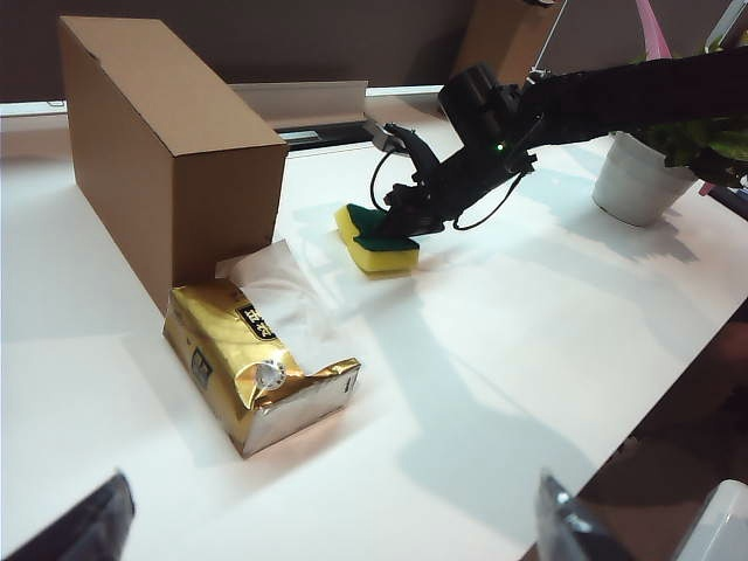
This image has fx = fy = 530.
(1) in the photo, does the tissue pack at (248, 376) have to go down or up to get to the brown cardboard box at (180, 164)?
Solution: Up
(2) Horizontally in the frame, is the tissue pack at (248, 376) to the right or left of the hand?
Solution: Left
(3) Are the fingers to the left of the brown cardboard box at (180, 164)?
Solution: No
